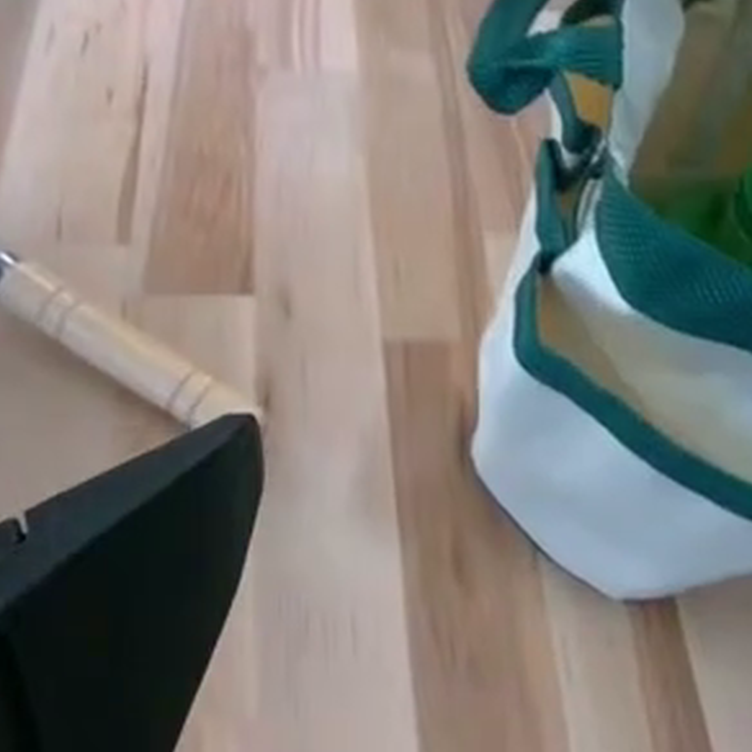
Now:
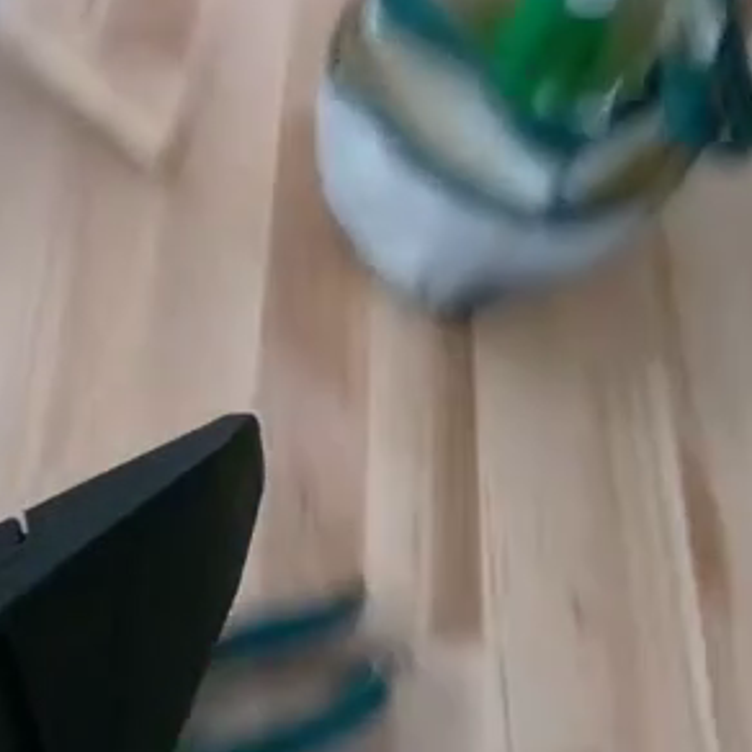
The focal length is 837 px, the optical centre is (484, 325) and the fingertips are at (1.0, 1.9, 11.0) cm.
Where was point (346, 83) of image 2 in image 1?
[540, 355]
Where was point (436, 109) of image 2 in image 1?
[696, 396]
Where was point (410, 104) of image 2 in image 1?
[655, 391]
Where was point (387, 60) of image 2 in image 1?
[611, 336]
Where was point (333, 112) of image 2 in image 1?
[518, 387]
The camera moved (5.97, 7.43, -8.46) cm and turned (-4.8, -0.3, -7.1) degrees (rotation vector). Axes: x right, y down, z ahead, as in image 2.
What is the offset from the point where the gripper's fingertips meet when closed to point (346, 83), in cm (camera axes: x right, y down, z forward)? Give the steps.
Same point in image 1: (540, 355)
Lens distortion: small
Without the rotation = (540, 355) rotated by (4.8, 0.3, 7.1) degrees = (545, 292)
Parallax in y = 292 - 83 = 209 px
Pixels from centre = 292 - 325 = -33 px
Depth = (focal length · move down - pixels from centre · move ahead) / parallax = (837 · 7.43 - (-33) · (-8.46)) / 209 = (6218.91 - 279.18) / 209 = 5939.73 / 209 = 28.4 cm
Right of the camera = (x - centre x) · depth / focal length = (346 - 484) · 28.4 / 837 = -4.7 cm
Down from the camera = (y - centre y) · depth / focal length = (83 - 325) · 28.4 / 837 = -8.2 cm
Offset = (right, down, depth) - fingertips = (-4.7, -8.2, 28.4) - (1.0, 1.9, 11.0) = (-5.7, -10.1, 17.4) cm
Between the fingers? no
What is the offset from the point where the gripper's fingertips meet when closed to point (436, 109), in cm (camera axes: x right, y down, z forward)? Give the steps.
Same point in image 1: (696, 396)
Lens distortion: small
Without the rotation = (696, 396) rotated by (4.8, 0.3, 7.1) degrees = (694, 352)
Parallax in x = 694 - 436 = 258 px
Pixels from centre = 694 - 484 = 210 px
Depth = (focal length · move right - pixels from centre · move ahead) / parallax = (837 · 5.97 - 210 · (-8.46)) / 258 = (4996.89 - (-1776.6)) / 258 = 6773.49 / 258 = 26.3 cm
Right of the camera = (x - centre x) · depth / focal length = (436 - 484) · 26.3 / 837 = -1.5 cm
Down from the camera = (y - centre y) · depth / focal length = (109 - 325) · 26.3 / 837 = -6.8 cm
Offset = (right, down, depth) - fingertips = (-1.5, -6.8, 26.3) - (1.0, 1.9, 11.0) = (-2.5, -8.7, 15.3) cm
Between the fingers? no
